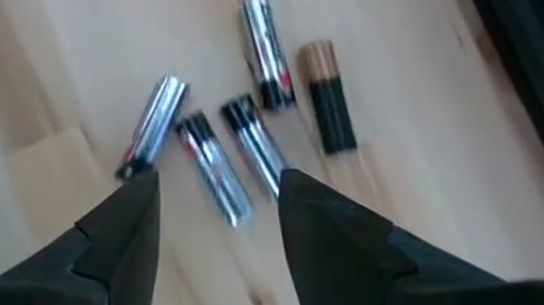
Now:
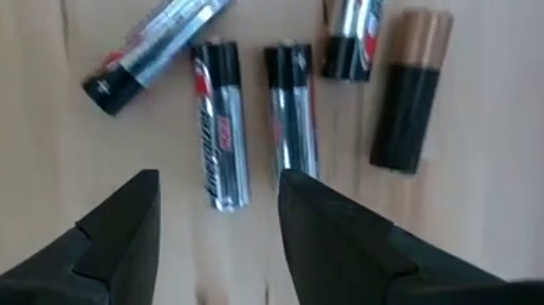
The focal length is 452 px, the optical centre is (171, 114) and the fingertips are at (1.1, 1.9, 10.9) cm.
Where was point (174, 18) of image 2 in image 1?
[157, 113]
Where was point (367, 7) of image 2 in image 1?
[273, 58]
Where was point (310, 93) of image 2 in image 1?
[261, 123]
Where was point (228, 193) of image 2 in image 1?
[238, 212]
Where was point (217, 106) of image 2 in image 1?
[205, 156]
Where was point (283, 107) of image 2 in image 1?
[249, 139]
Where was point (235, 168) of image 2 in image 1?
[233, 193]
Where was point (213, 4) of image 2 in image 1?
[177, 94]
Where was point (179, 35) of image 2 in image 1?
[164, 121]
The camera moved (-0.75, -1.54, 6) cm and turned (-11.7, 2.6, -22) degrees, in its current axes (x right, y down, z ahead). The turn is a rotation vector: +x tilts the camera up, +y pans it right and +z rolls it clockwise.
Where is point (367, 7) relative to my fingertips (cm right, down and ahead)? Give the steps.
Match in image 1: (273, 58)
Lens distortion: small
With the camera's turn undone = (273, 58) rotated by (11.7, -2.6, 22) degrees = (287, 5)
Shift in x = 287 - 367 = -80 px
Pixels from centre = 287 - 171 = 116 px
Depth = (focal length * move right - pixels from centre * move ahead) / shift = (452 * (-0.75) - 116 * 6) / (-80) = (-339 - 696) / (-80) = -1035 / (-80) = 12.9 cm
Right of the camera = (x - centre x) * depth / focal length = (367 - 171) * 12.9 / 452 = 5.6 cm
Down from the camera = (y - centre y) * depth / focal length = (7 - 114) * 12.9 / 452 = -3.1 cm
Offset = (right, down, depth) - fingertips = (5.6, -3.1, 12.9) - (1.1, 1.9, 10.9) = (4.5, -5.0, 2.0) cm
Between the fingers? no
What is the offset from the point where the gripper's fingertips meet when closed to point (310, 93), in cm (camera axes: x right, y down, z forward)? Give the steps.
Match in image 1: (261, 123)
Lens distortion: small
With the camera's turn undone = (261, 123) rotated by (11.7, -2.6, 22) degrees = (249, 62)
Shift in x = 249 - 310 = -61 px
Pixels from centre = 249 - 171 = 78 px
Depth = (focal length * move right - pixels from centre * move ahead) / shift = (452 * (-0.75) - 78 * 6) / (-61) = (-339 - 468) / (-61) = -807 / (-61) = 13.2 cm
Right of the camera = (x - centre x) * depth / focal length = (310 - 171) * 13.2 / 452 = 4.1 cm
Down from the camera = (y - centre y) * depth / focal length = (93 - 114) * 13.2 / 452 = -0.6 cm
Offset = (right, down, depth) - fingertips = (4.1, -0.6, 13.2) - (1.1, 1.9, 10.9) = (3.0, -2.5, 2.3) cm
Between the fingers? no
